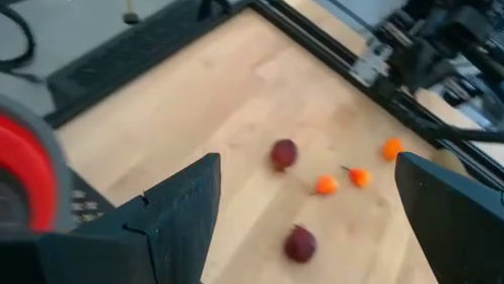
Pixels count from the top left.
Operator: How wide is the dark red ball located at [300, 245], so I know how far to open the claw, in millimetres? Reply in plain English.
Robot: A gripper closing on the dark red ball located at [300, 245] needs an opening of about 41mm.
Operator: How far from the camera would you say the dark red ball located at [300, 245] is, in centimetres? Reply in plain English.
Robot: In camera coordinates, the dark red ball located at [300, 245] has a depth of 44.8cm.
